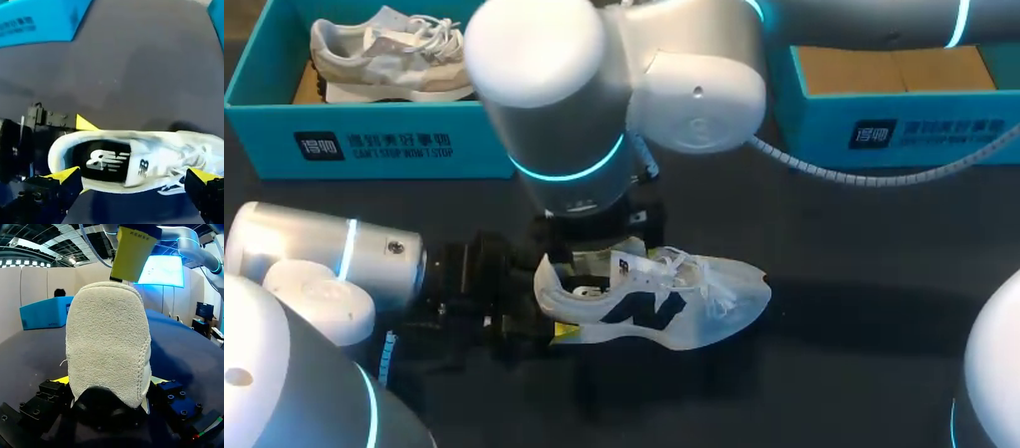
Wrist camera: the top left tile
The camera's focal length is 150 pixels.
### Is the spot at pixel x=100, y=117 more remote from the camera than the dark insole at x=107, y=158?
Yes.

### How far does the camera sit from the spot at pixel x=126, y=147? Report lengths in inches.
Roughly 7.9 inches.

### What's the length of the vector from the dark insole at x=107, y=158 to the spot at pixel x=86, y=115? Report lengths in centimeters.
Roughly 9.2 centimeters.

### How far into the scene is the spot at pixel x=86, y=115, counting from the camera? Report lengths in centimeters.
25.7 centimeters or so.

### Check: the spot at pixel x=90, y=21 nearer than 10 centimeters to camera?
No.

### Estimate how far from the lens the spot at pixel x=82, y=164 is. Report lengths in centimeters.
The spot at pixel x=82, y=164 sits about 19.4 centimeters away.

